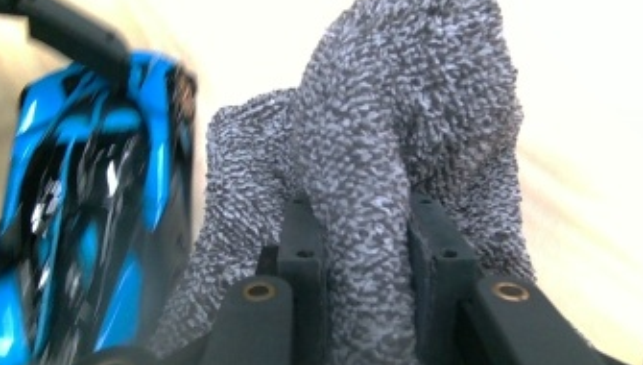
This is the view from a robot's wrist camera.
I need the depth offset of the car seen at (x=79, y=229) relative to the cloth seen at (x=396, y=114), please. Give it in mm.
Answer:
About 56 mm
Report the depth value at the surface at (x=473, y=58). Give it in mm.
Answer:
About 81 mm
Find the depth of the surface at (x=632, y=77). Give it in mm.
Answer:
About 187 mm
